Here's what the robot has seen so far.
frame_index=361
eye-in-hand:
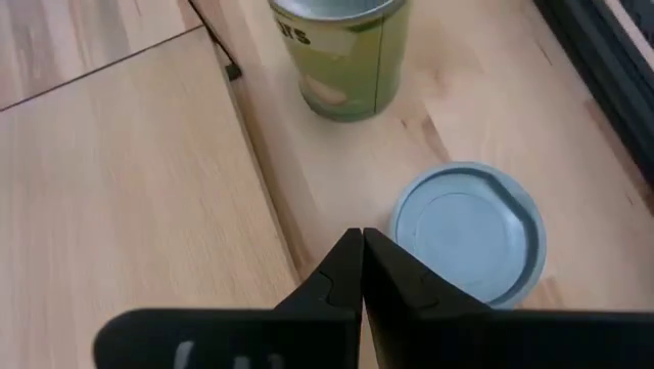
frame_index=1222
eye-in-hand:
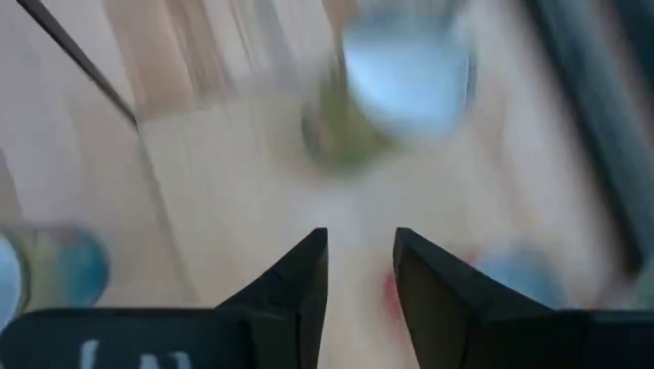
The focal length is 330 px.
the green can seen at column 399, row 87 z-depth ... 0.144 m
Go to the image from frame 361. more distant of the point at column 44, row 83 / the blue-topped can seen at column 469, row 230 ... the point at column 44, row 83
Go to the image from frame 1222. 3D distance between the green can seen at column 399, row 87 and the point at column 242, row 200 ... 0.124 m
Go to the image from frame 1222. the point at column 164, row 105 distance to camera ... 0.251 m
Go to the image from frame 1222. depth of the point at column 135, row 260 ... 0.230 m
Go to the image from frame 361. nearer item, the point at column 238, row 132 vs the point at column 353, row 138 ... the point at column 238, row 132
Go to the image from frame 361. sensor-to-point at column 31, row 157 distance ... 0.186 m
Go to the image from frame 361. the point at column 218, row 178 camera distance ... 0.172 m
